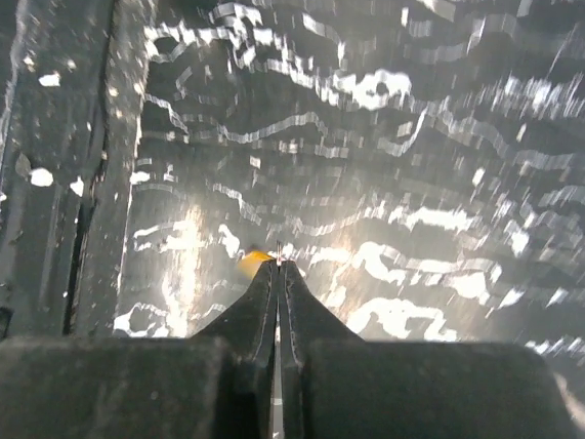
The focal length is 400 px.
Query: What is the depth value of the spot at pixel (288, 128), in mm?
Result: Approximately 301 millimeters.
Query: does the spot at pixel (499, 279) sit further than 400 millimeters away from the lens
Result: No.
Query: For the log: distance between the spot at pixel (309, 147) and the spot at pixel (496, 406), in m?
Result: About 0.278 meters apart.
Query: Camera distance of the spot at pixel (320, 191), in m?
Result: It's 0.297 meters away.
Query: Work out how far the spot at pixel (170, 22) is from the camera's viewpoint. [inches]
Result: That's 12.1 inches.
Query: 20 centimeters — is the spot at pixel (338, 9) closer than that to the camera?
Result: No.
